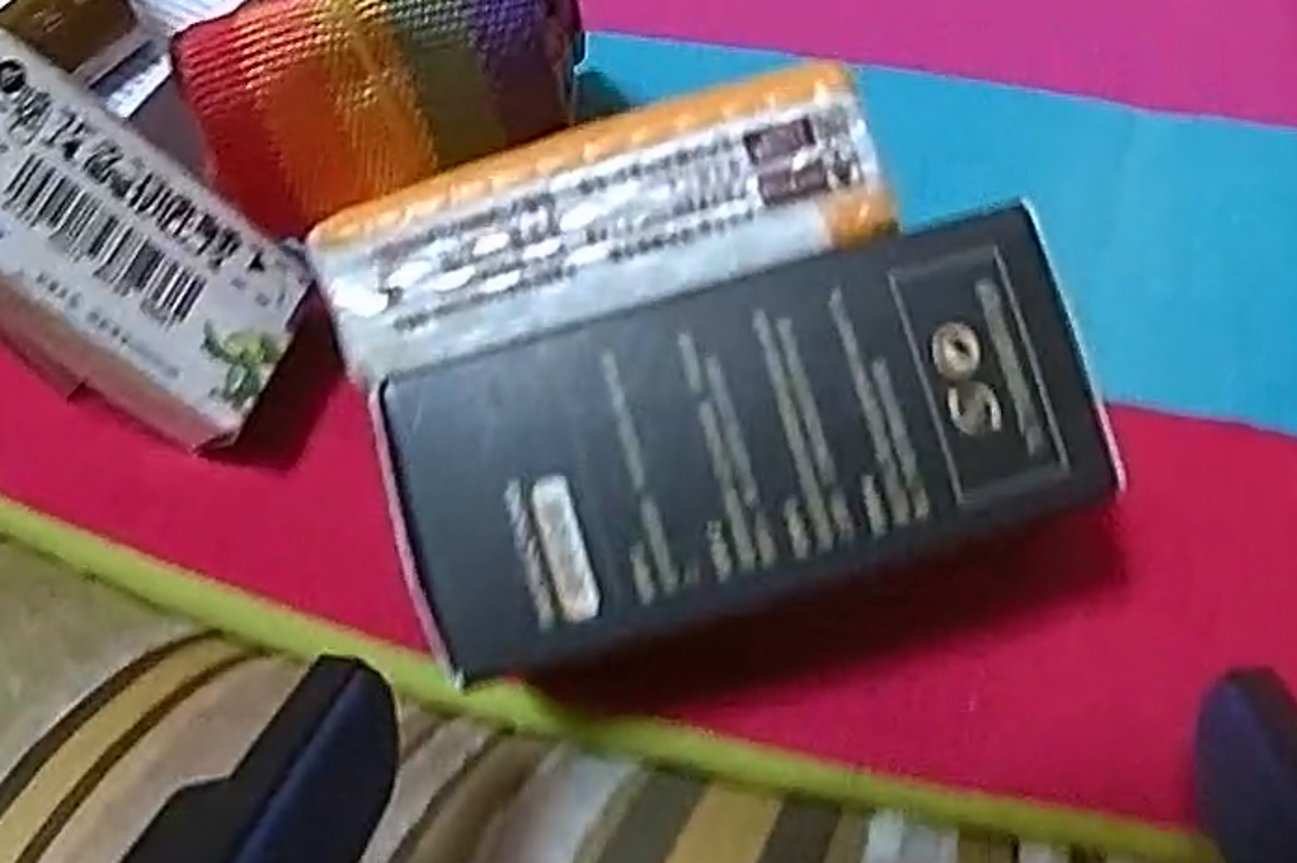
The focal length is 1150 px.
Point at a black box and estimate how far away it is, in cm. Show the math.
Pixel: (747, 432)
Edge pixels: (403, 542), (1079, 348)
Size in pixels = sqrt((1079 - 403)^2 + (542 - 348)^2) = 703 px
Actual size ≈ 8.2 cm
Distance = focal length * actual size / size in pixels = 1150 * 8.2 / 703 = 13.4 cm
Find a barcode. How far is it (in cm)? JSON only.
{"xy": [95, 246], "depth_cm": 15.2}
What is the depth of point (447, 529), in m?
0.13
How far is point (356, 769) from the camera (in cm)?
10.0
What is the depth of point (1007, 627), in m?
0.16
